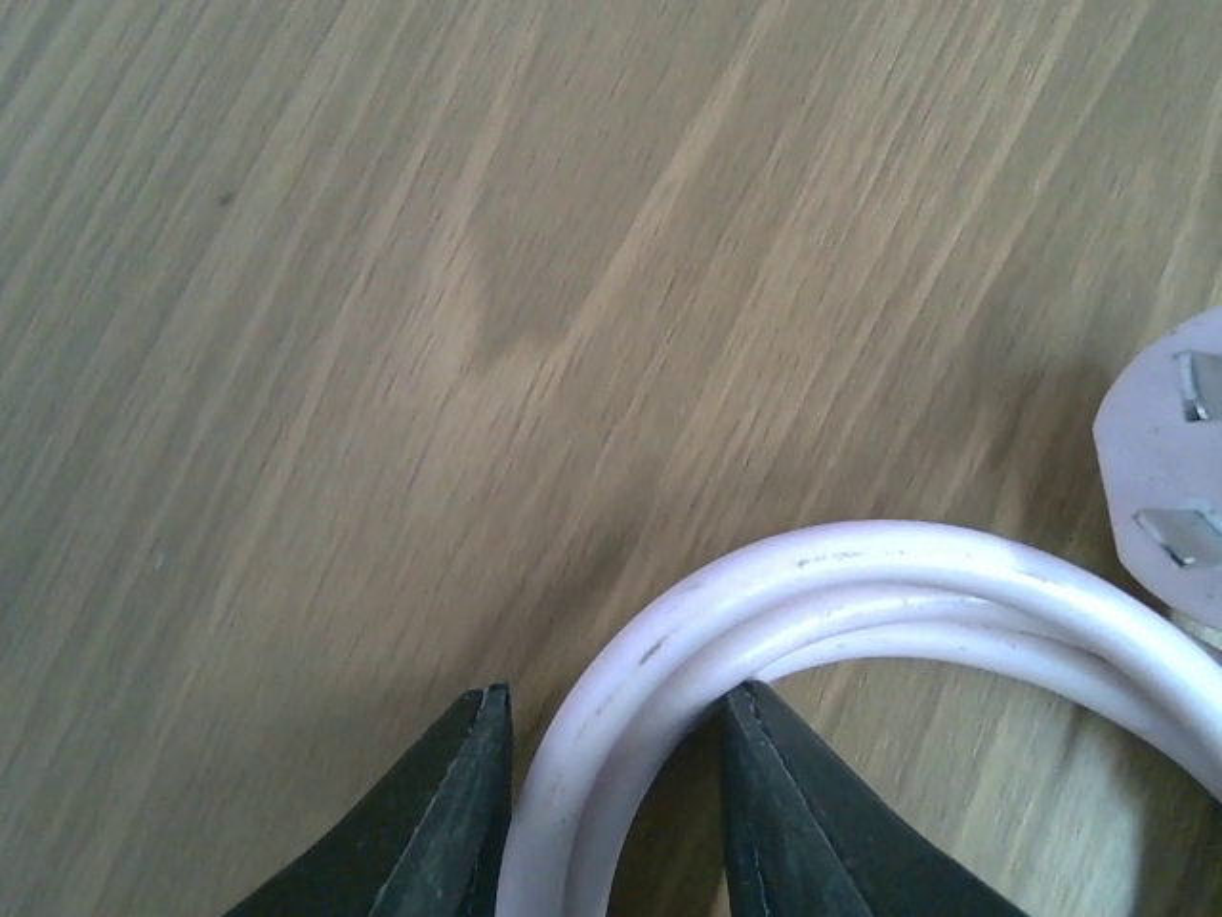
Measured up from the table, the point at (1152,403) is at 0.6 in.
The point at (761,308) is 0.0 in above the table.
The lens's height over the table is 4.0 in.
